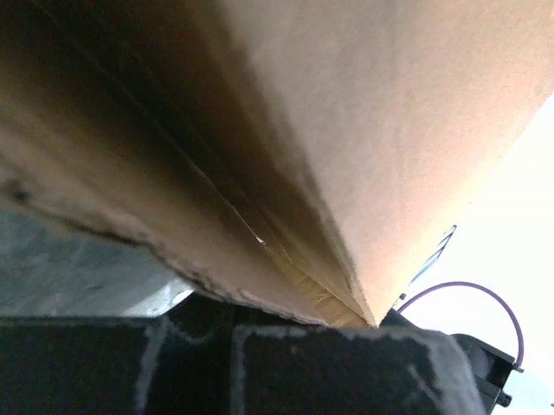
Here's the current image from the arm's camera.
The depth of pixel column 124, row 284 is 122 millimeters.
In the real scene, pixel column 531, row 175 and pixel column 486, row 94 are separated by 561 millimeters, point to point.
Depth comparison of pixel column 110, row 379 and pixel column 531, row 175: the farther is pixel column 531, row 175.
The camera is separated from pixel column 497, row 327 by 622 millimeters.
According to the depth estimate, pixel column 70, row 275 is 104 millimeters from the camera.
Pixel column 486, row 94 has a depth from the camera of 88 millimeters.
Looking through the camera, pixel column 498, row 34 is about 73 millimeters away.
